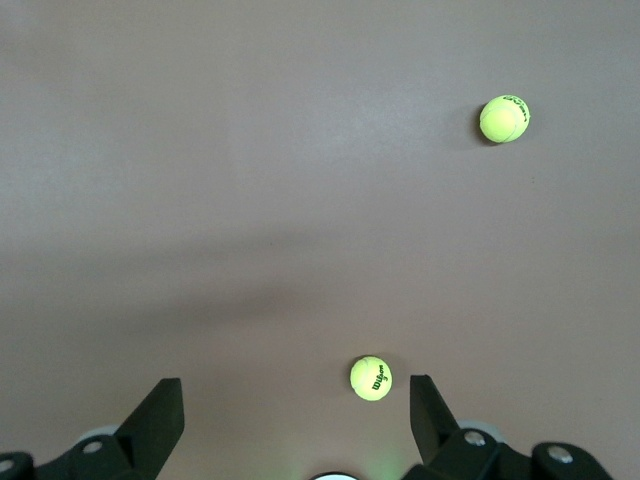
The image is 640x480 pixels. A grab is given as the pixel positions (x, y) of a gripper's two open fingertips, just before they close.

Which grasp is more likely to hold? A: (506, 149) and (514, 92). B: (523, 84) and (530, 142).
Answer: A

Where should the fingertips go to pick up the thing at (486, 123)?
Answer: [[496, 91], [506, 149]]

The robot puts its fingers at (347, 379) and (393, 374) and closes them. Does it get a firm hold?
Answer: Yes

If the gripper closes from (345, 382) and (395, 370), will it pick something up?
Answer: Yes

